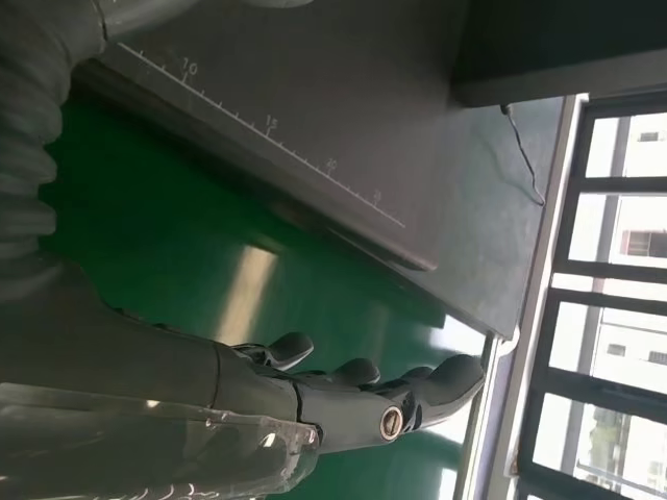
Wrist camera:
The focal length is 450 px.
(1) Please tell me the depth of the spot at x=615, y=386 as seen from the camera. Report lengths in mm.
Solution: 2291 mm
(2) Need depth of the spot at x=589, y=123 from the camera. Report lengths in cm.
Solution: 270.3 cm
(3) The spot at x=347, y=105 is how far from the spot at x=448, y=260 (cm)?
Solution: 23.2 cm
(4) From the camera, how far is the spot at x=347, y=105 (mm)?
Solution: 282 mm
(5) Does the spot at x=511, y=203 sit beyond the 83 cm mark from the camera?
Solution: no
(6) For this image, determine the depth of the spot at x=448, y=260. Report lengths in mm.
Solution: 458 mm
